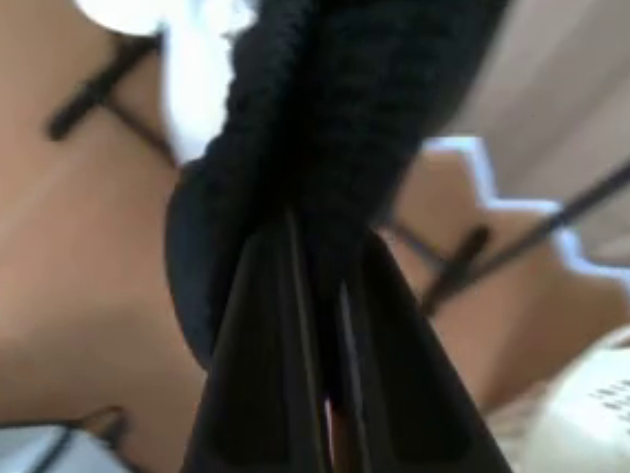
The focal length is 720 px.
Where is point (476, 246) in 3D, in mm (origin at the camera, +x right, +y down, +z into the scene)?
(309, 22, 1427)

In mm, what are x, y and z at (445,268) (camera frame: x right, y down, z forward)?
(248, 64, 1412)

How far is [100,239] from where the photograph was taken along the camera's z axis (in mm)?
1325

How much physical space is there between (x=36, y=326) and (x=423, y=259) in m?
0.728

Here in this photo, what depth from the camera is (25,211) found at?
51.77 inches

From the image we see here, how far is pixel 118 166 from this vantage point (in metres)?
1.374

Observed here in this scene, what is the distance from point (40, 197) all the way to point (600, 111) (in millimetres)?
960

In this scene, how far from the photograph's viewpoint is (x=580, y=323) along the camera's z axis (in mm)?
1450

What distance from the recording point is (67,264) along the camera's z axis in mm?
1298

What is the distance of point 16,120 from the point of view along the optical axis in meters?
1.364

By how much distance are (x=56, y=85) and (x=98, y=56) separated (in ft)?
0.337

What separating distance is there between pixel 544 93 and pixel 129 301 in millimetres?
791

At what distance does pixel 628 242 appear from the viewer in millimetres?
1301

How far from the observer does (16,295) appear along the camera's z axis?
4.149 feet

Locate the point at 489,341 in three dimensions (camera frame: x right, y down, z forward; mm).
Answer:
(331, 202, 1402)

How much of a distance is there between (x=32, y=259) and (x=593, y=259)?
41.51 inches

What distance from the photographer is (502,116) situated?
1356 millimetres

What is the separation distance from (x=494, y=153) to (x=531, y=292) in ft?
0.921
